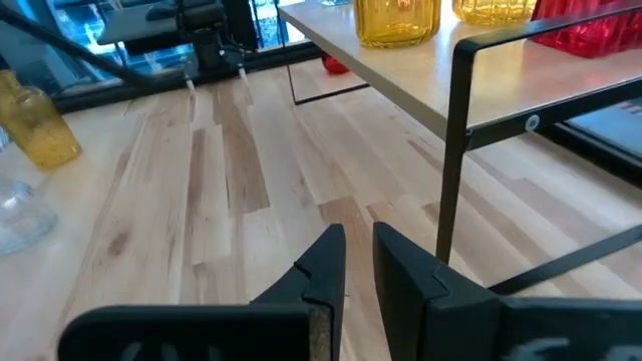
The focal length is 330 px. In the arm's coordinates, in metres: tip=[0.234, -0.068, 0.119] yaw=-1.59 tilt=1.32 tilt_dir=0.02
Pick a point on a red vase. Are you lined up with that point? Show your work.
Red vase: pixel (609, 35)
Spot straight below the gripper: below the image
Error right in the image ≈ 0.141 m
Error up in the image ≈ 0.104 m
Image right, in the arm's axes = (cos(yaw), sin(yaw)) = (cos(-1.59), sin(-1.59)) = (-0.019, -1.000)
Image up, in the arm's axes = (-sin(yaw), cos(yaw)) = (1.000, -0.019)
Move = error right · image right + error up · image up = 0.141 · (-0.019, -1.000) + 0.104 · (1.000, -0.019) = (0.101, -0.143) m
New position = tip + move = (0.234, -0.068) + (0.101, -0.143) = (0.335, -0.211) m
Distance to move = √(0.101² + (-0.143)²) = 0.175 m
Lined up (within 0.02 m)? 0.175 ≥ 0.02, so no
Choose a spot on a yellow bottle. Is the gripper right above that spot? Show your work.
Yellow bottle: pixel (397, 23)
Spot straight below the gripper: below the image
Error right in the image ≈ 0.042 m
Error up in the image ≈ 0.166 m
Image right, in the arm's axes = (cos(yaw), sin(yaw)) = (cos(-1.59), sin(-1.59)) = (-0.019, -1.000)
Image up, in the arm's axes = (-sin(yaw), cos(yaw)) = (1.000, -0.019)
Move = error right · image right + error up · image up = 0.042 · (-0.019, -1.000) + 0.166 · (1.000, -0.019) = (0.165, -0.045) m
New position = tip + move = (0.234, -0.068) + (0.165, -0.045) = (0.399, -0.113) m
Distance to move = √(0.165² + (-0.045)²) = 0.171 m
Lined up (within 0.02 m)? 0.171 ≥ 0.02, so no
